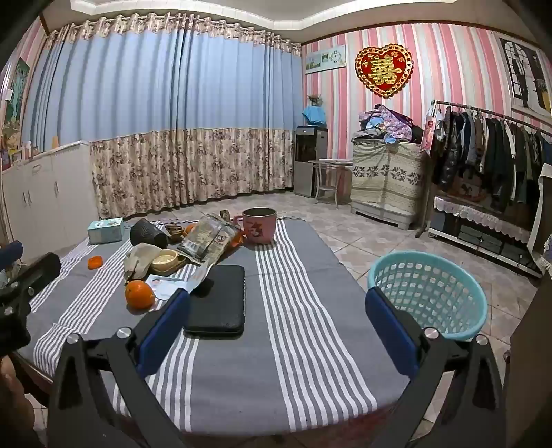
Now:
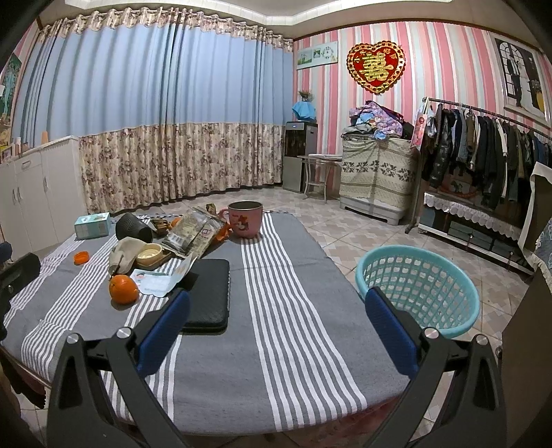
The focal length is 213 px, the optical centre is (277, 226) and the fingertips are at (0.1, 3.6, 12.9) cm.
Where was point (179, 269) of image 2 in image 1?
[195, 275]
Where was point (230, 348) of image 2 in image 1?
[246, 352]
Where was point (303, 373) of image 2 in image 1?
[317, 376]
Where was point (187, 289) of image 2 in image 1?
[202, 294]
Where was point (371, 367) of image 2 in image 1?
[382, 370]
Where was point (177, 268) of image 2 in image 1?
[193, 275]
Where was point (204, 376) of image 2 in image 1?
[221, 379]
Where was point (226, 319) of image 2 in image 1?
[242, 325]
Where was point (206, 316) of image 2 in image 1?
[223, 321]
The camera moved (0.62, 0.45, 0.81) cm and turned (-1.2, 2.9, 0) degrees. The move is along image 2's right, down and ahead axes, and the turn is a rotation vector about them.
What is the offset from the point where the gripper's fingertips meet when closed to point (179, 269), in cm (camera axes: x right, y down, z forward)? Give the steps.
Match in image 1: (195, 275)
Lens distortion: small
Without the rotation = (195, 275) rotated by (1.2, -2.9, 0) degrees = (183, 271)
Parallax in x = 183 - 179 = 4 px, too small to triangulate
Depth by eye ~ 29.6 cm
Right of the camera ~ -14.9 cm
Down from the camera ~ 6.7 cm
From the fingertips = (right, down, depth) - fingertips = (-14.9, 6.7, 29.6) - (0.1, 3.6, 12.9) = (-15.0, 3.1, 16.7) cm
Between the fingers? no
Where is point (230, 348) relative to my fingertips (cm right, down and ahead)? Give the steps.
Match in image 1: (246, 352)
Lens distortion: too large to triangulate
Depth by eye ~ 20.4 cm
Right of the camera ~ -5.1 cm
Down from the camera ~ 13.6 cm
From the fingertips = (right, down, depth) - fingertips = (-5.1, 13.6, 20.4) - (0.1, 3.6, 12.9) = (-5.2, 10.0, 7.5) cm
Between the fingers? no
